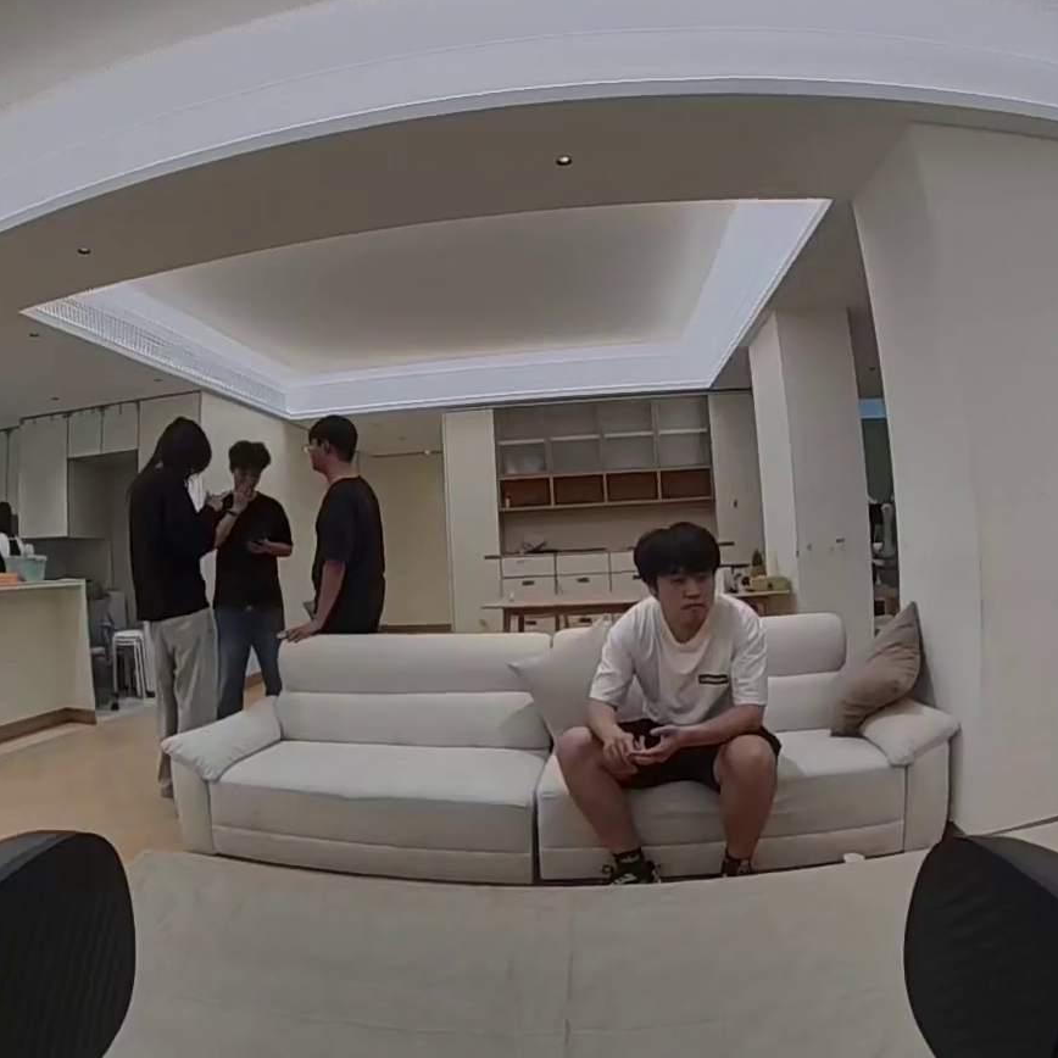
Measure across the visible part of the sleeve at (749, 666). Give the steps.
Real span ≈ 26.9 cm
Edges: (749, 608), (749, 705)
Apparent span = 705 - 608 = 97 px
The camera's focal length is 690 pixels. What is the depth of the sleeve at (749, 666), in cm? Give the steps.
Distance = focal length × real span / apparent span = 690 × 26.9 / 97 = 191.4 cm
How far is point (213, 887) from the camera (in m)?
1.096
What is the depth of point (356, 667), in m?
2.739
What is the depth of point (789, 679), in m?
2.474
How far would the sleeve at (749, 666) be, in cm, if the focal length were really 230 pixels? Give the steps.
Distance = focal length × real span / apparent span = 230 × 26.9 / 97 = 63.8 cm
